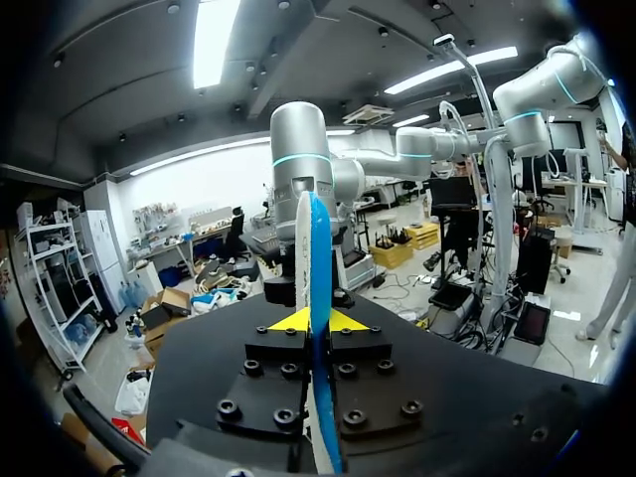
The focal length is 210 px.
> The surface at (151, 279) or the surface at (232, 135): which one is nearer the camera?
surface at (151, 279)
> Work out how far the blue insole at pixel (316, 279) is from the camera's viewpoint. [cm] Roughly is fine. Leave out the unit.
10
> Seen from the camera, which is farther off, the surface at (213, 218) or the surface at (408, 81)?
surface at (213, 218)
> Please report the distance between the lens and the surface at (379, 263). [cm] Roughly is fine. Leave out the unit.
248
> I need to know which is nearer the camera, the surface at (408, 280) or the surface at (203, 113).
surface at (408, 280)
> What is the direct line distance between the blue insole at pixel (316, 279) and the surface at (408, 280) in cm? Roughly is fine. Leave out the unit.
220
